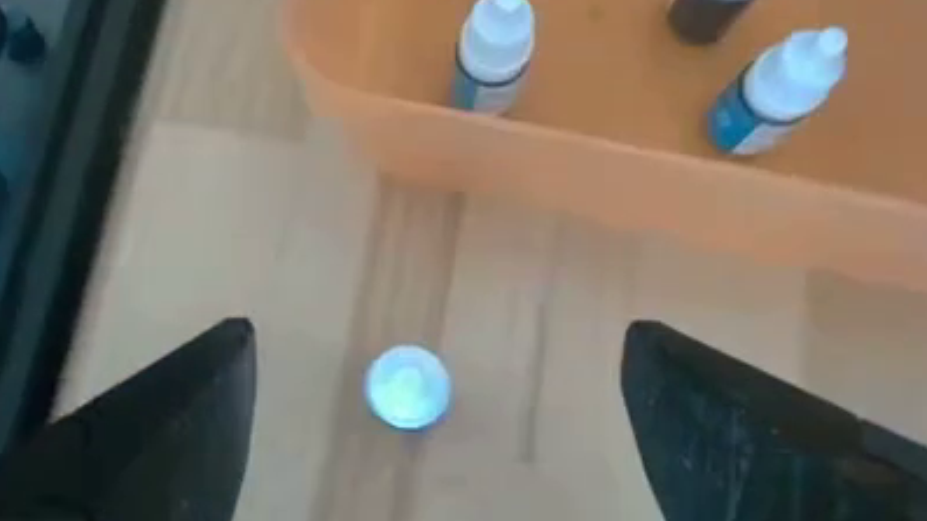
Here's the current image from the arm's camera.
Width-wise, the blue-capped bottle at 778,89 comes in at 1.7 centimeters.
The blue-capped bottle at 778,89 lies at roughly 17.6 centimeters from the camera.
